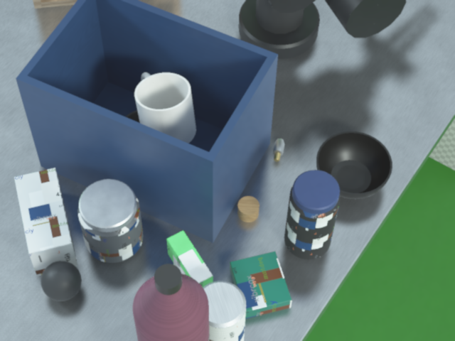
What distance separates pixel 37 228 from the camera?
131.7 centimetres

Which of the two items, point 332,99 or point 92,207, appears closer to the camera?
point 92,207

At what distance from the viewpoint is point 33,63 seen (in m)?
1.287

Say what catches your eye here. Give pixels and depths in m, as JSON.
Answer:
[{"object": "box", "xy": [45, 219], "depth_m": 1.325}]

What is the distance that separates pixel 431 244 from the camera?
7.495 feet

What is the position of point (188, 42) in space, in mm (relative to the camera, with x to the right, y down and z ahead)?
(-56, -186, 1356)

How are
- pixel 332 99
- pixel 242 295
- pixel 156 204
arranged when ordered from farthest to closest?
pixel 332 99
pixel 156 204
pixel 242 295

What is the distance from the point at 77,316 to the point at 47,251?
0.104 metres

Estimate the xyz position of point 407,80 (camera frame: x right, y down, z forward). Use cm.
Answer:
(30.0, -14.9, 155.8)

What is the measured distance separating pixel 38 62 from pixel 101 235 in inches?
10.01

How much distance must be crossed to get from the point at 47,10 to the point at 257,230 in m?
0.564

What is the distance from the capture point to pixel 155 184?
132.7cm

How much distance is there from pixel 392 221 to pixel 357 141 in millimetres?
903

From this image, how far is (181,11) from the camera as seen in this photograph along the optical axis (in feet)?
5.363

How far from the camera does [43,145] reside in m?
1.398

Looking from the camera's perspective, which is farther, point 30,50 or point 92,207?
point 30,50

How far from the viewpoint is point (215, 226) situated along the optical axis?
1.360m

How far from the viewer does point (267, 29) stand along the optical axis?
1564 millimetres
